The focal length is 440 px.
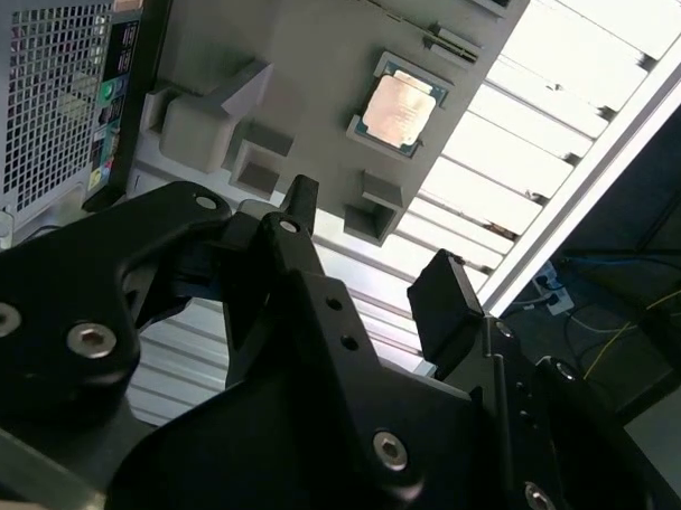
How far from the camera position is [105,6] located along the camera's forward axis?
0.25 meters

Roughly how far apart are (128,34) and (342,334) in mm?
297

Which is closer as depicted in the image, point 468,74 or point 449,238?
point 468,74

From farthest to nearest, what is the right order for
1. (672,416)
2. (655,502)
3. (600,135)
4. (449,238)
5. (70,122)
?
(672,416) → (449,238) → (600,135) → (70,122) → (655,502)

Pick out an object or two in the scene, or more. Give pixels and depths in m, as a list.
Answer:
- cpu (399, 103): 0.312 m

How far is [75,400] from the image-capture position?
0.183ft

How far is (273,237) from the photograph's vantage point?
0.343ft

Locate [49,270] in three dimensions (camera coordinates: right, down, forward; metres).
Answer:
(-0.045, 0.002, 0.069)

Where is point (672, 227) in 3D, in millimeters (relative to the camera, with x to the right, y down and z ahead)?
(942, -78, 1234)

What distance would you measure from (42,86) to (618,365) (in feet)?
5.92

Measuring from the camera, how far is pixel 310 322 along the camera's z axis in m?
0.08

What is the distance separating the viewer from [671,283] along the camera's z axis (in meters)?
1.33

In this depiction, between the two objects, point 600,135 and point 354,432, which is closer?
point 354,432

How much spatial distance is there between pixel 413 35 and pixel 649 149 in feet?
3.66

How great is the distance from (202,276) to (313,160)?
0.26 m

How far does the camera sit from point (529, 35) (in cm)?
30.4

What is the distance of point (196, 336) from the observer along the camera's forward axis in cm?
46.9

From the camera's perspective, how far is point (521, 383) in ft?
0.31
